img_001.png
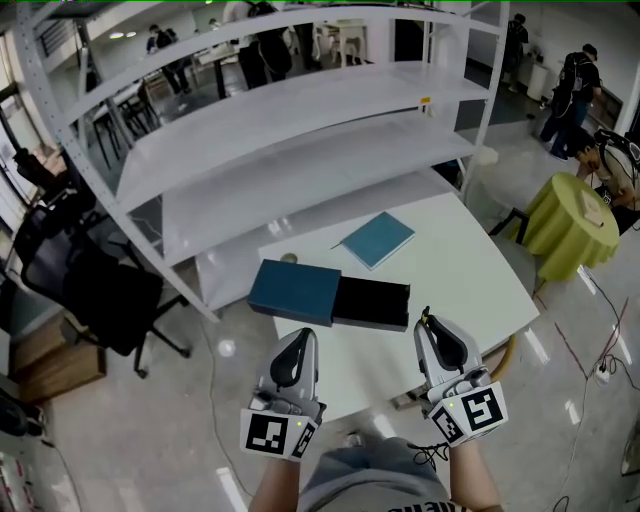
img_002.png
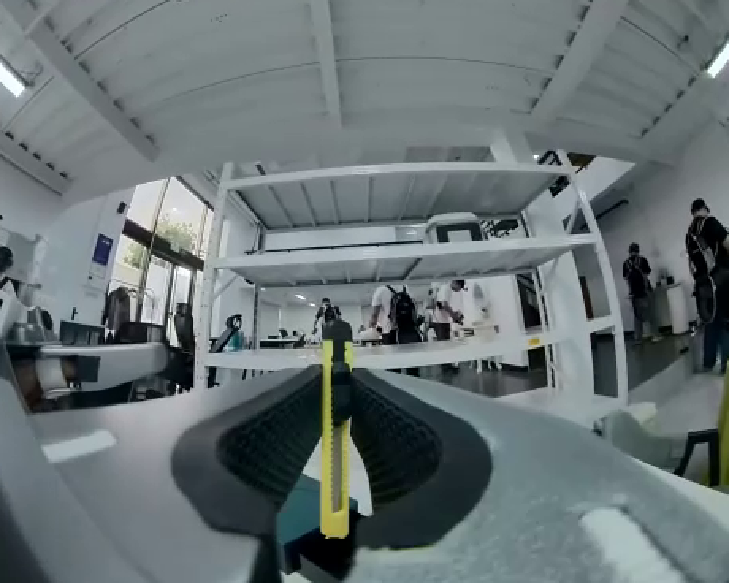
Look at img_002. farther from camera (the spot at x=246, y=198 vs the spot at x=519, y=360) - the spot at x=519, y=360
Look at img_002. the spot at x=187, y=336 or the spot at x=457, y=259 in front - the spot at x=457, y=259
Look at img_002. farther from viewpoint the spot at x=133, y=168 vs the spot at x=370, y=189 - the spot at x=133, y=168
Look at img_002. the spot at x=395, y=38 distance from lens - 1030mm
